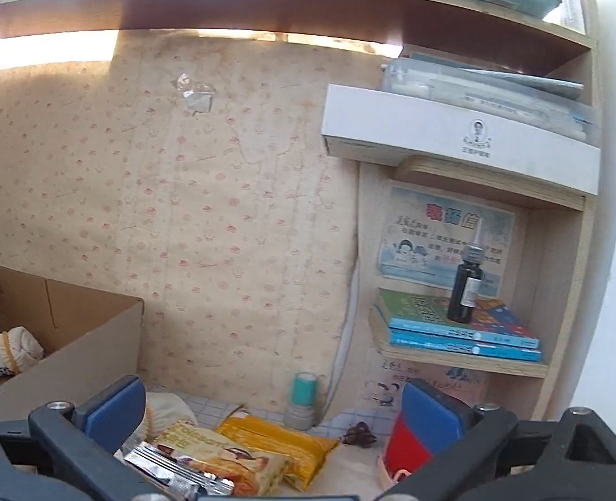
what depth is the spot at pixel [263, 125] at Maybe 455mm.
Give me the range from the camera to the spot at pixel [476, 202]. Close to 429mm.
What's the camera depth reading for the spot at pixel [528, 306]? About 392mm from the camera.
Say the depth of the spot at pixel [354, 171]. The spot at pixel [354, 171] sits about 450mm away.
